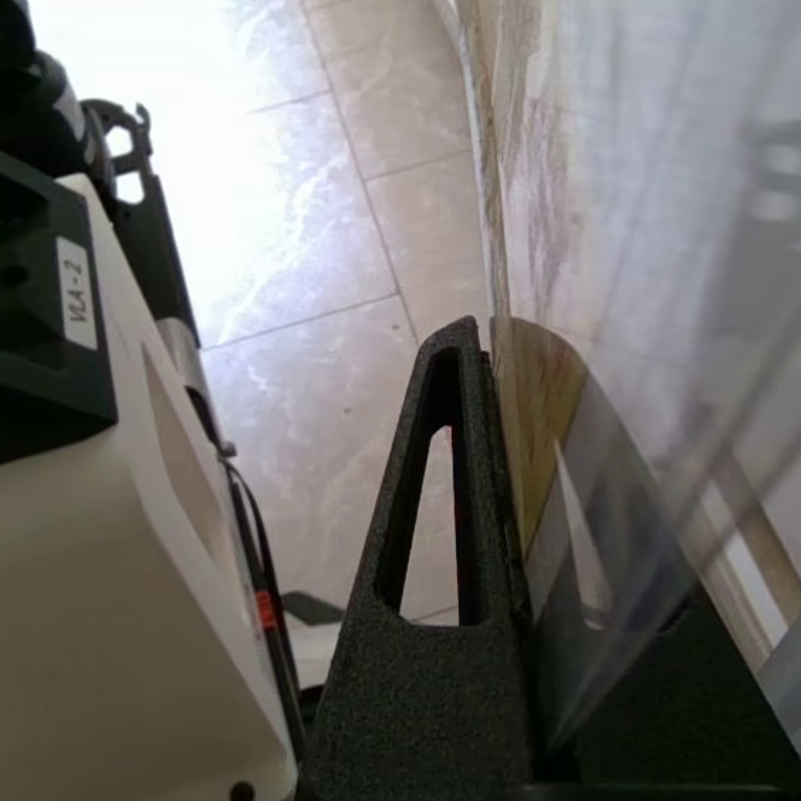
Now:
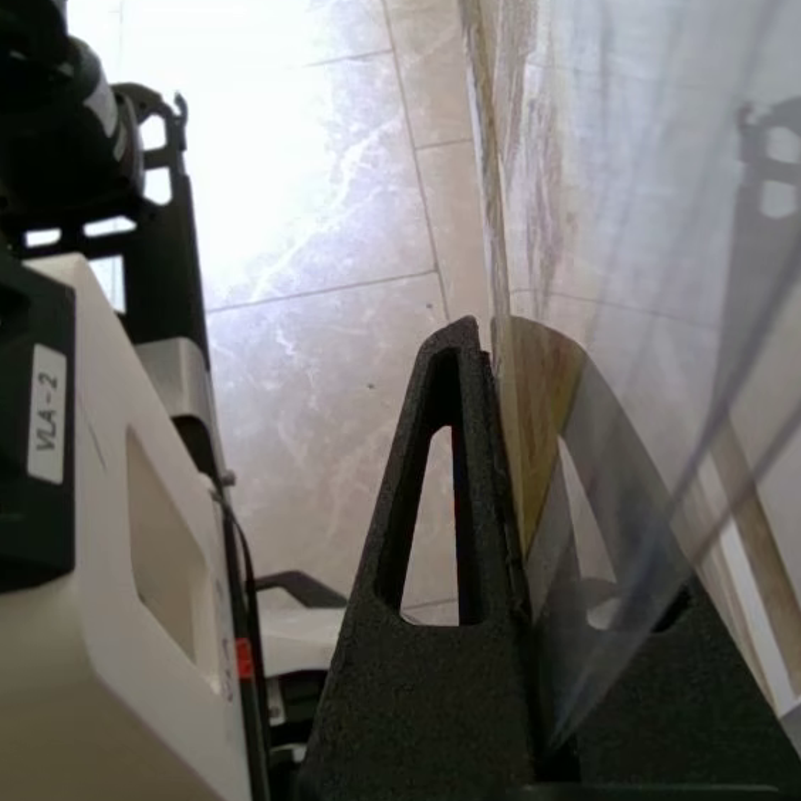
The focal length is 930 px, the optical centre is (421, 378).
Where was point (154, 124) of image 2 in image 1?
[119, 134]
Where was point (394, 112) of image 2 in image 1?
[339, 148]
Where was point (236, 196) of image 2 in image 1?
[194, 244]
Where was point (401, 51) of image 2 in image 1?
[339, 91]
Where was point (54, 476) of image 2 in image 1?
[89, 343]
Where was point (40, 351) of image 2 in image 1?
[62, 242]
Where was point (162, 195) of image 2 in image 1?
[134, 195]
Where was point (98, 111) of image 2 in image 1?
[67, 115]
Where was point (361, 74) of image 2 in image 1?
[303, 116]
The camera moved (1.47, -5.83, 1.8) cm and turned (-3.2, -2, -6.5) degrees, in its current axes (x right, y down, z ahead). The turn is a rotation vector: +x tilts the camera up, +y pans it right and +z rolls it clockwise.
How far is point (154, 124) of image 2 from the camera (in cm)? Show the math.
Same point in image 1: (119, 134)
Lens distortion: small
Corrected for the turn = (119, 134) rotated by (3.2, 2, 6.5) degrees = (182, 49)
Parallax in y = 49 - 124 = -75 px
Pixels from centre = 49 - 378 = -329 px
Depth = (focal length · move down - pixels from centre · move ahead) / parallax = (930 · (-5.83) - (-329) · 1.8) / (-75) = (-5421.9 - (-592.2)) / (-75) = -4829.7 / (-75) = 64.4 cm
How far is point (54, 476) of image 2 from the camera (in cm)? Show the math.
Same point in image 1: (89, 343)
Lens distortion: small
Corrected for the turn = (89, 343) rotated by (3.2, 2, 6.5) degrees = (133, 256)
Parallax in y = 256 - 476 = -220 px
Pixels from centre = 256 - 378 = -122 px
Depth = (focal length · move down - pixels from centre · move ahead) / parallax = (930 · (-5.83) - (-122) · 1.8) / (-220) = (-5421.9 - (-219.6)) / (-220) = -5202.3 / (-220) = 23.6 cm
